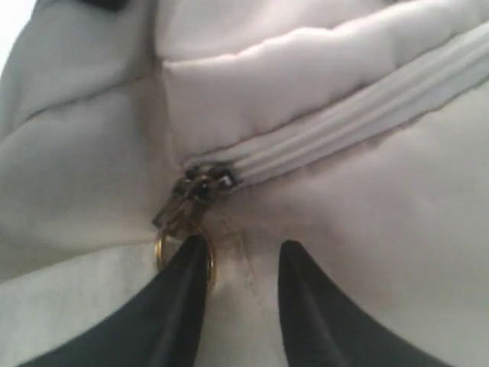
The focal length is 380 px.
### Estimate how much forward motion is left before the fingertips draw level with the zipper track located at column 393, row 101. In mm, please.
25 mm.

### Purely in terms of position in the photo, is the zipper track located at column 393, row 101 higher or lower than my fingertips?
Higher.

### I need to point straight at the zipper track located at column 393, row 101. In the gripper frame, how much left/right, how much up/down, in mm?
51 mm right, 48 mm up.

